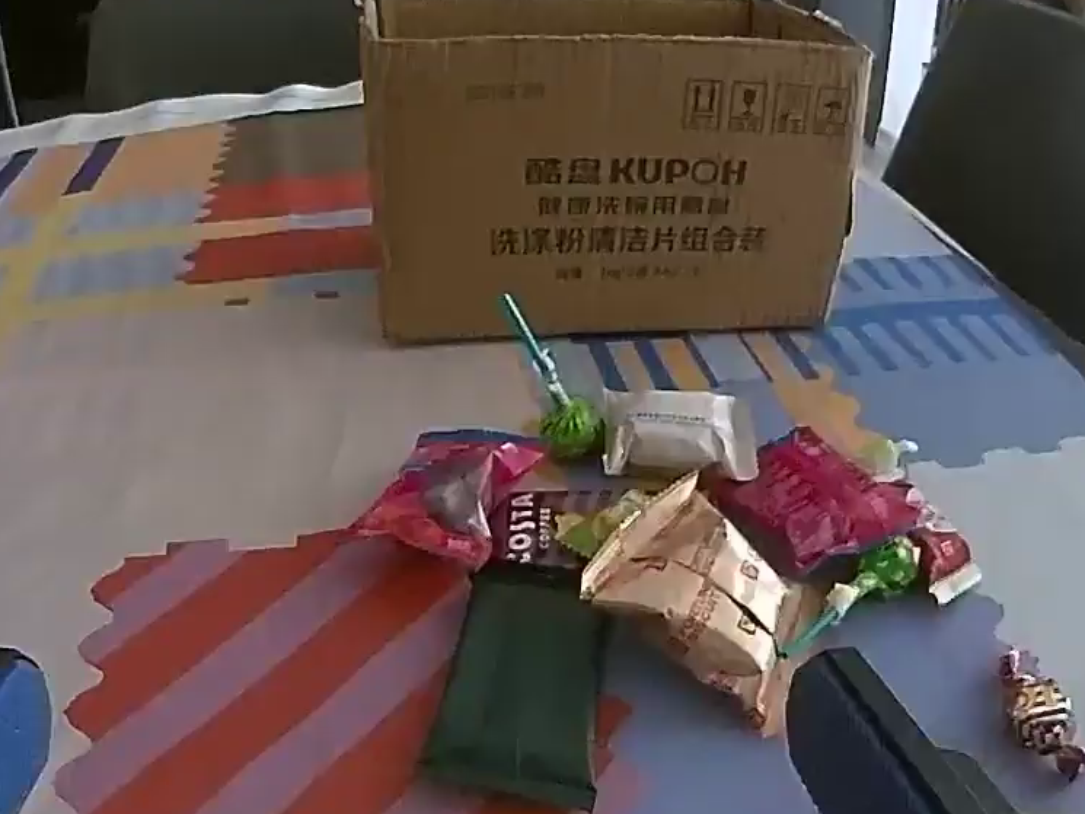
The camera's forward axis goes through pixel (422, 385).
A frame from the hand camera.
- The camera defines the axes x right, y down, z forward. What's the position of the dark green packet relative to it in cm?
= [3.1, 9.0, 26.3]
